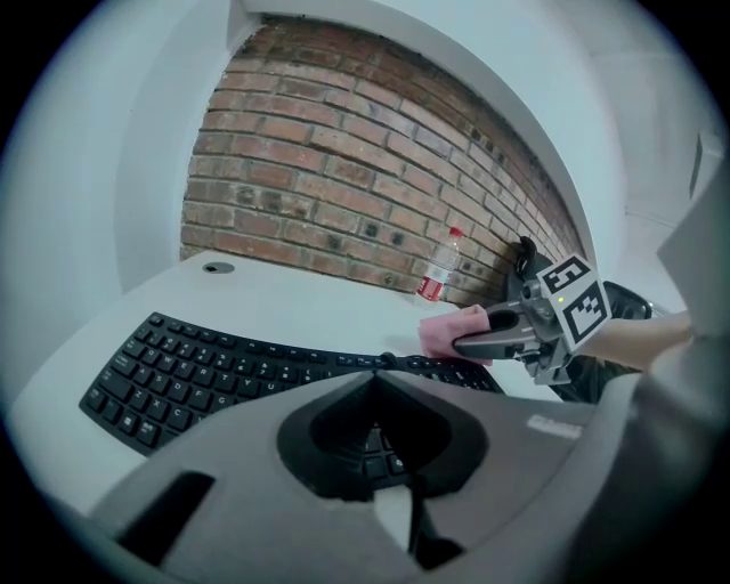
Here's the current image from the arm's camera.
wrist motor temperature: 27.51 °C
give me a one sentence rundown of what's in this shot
A fisheye view of a white desk against a brick wall, with a black keyboard, a clear bottle and a gripper with black-and-white markers holding something pink.

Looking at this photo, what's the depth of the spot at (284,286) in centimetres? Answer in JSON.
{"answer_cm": 32.5}

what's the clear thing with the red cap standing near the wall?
It's a plastic bottle with a red label.

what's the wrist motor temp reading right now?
27.51 °C

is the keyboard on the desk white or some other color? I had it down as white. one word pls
Black

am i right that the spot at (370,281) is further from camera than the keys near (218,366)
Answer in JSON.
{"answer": true}

